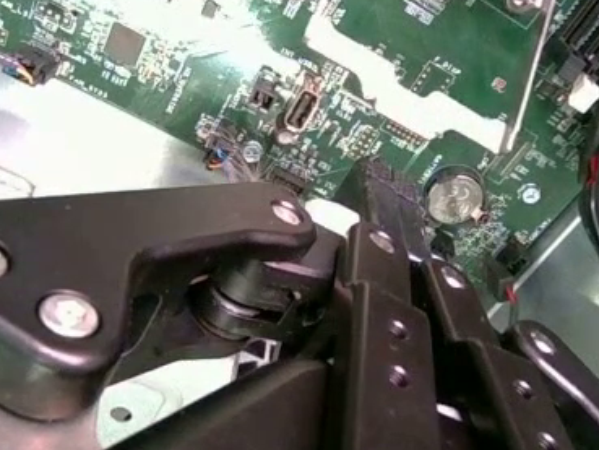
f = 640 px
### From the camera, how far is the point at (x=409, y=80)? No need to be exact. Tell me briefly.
211 millimetres or so.

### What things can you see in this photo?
A black gripper with metal screws, a green circuit board with small components, a round coin-cell battery, a white strip and some thin wires.

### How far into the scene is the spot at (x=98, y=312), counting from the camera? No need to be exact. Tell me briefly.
Approximately 76 millimetres.

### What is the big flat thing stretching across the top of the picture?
A green circuit board

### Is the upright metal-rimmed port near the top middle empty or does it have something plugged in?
Empty

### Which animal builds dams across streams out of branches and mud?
A beaver

